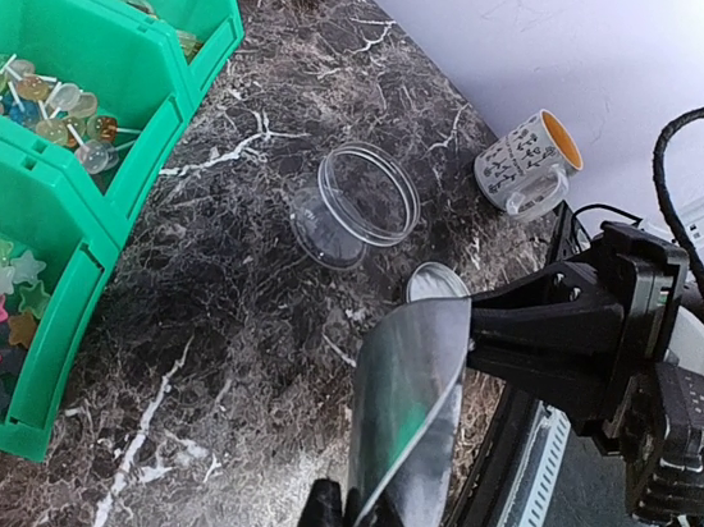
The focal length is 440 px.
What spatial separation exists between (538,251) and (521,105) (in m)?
0.27

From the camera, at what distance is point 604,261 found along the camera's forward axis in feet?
0.57

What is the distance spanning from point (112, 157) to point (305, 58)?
0.26 m

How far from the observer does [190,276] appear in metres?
0.27

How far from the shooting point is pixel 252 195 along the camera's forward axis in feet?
1.07

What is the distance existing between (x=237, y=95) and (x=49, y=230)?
0.728 ft

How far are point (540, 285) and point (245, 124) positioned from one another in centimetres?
27.2

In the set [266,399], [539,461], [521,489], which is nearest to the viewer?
[266,399]

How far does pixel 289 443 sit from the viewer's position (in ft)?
0.87

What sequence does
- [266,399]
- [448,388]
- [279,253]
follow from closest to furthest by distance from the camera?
[448,388]
[266,399]
[279,253]

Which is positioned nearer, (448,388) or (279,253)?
(448,388)

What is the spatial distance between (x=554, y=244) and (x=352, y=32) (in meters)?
0.42

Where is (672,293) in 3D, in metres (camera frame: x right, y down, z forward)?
(0.129, 0.012, 0.144)

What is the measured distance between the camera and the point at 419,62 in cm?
59.7

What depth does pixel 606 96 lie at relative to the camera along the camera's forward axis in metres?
0.59

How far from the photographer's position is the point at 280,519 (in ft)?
0.78

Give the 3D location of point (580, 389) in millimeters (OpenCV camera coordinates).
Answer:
(95, 52, 161)

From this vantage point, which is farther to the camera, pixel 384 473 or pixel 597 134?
pixel 597 134

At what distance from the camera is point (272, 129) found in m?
0.37

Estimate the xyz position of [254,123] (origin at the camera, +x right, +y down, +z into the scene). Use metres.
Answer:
(-0.083, -0.120, 0.357)

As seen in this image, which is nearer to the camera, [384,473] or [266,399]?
[384,473]

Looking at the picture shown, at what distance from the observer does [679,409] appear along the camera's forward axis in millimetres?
95

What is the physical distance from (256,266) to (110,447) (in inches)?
6.15
